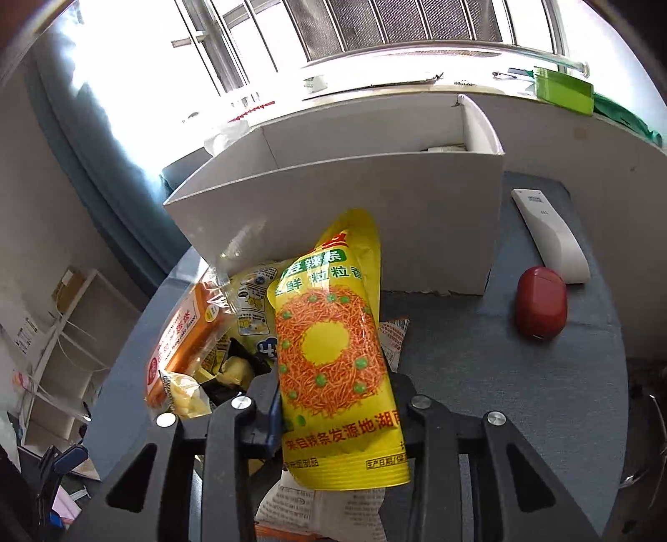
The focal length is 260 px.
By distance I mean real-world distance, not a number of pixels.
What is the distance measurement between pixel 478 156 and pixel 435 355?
0.13m

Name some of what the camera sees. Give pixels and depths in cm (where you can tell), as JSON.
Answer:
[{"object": "yellow snack bag", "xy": [334, 359], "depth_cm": 8.4}, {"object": "white remote", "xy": [550, 234]}, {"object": "white box", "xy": [375, 196], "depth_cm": 14.4}, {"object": "red case", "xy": [540, 309], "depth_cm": 13.4}]

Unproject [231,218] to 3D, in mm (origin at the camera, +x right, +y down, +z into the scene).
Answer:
(-80, -57, 196)

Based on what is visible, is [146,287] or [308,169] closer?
[308,169]

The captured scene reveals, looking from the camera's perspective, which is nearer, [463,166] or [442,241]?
[463,166]

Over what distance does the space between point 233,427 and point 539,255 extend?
0.889ft

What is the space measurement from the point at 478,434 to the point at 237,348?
140 mm

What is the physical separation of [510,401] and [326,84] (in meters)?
0.72

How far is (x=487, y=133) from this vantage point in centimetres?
12.9

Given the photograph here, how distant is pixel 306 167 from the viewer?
0.14 m

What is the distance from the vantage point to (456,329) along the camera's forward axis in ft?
0.57

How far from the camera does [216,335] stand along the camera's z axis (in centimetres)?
15.7

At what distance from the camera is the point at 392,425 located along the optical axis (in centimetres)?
6.8

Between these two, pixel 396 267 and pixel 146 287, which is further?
pixel 146 287

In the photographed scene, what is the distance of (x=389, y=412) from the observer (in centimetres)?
7.1

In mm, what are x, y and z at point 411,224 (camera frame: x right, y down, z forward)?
(52, -40, 153)

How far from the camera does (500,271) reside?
0.19 metres

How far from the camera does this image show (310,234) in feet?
0.61
